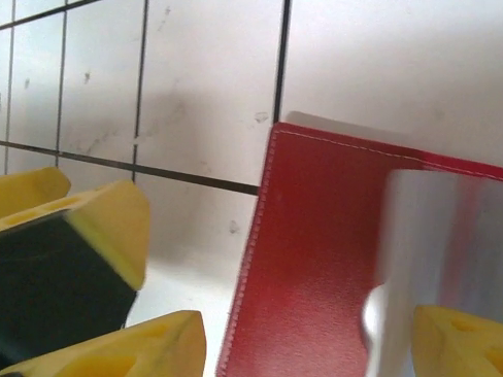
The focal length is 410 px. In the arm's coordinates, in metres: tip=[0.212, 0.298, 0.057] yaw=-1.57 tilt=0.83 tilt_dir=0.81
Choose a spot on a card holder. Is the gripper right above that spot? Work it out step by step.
Card holder: at (320, 269)
Where the gripper would land: (389, 296)
Error right in the picture ~ -0.025 m
Error up in the picture ~ 0.006 m
Picture right, in the arm's axes = (cos(yaw), sin(yaw)) = (cos(-1.57), sin(-1.57)) = (0.001, -1.000)
Picture up, in the arm's axes = (-sin(yaw), cos(yaw)) = (1.000, 0.001)
Move = error right * picture right + error up * picture up = -0.025 * (0.001, -1.000) + 0.006 * (1.000, 0.001) = (0.006, 0.025) m
Goal = tip + move = (0.212, 0.298) + (0.006, 0.025) = (0.218, 0.323) m
Length of the move = sqrt(0.006**2 + 0.025**2) = 0.026 m
Lined up (within 0.02 m)? 0.026 >= 0.02, so no
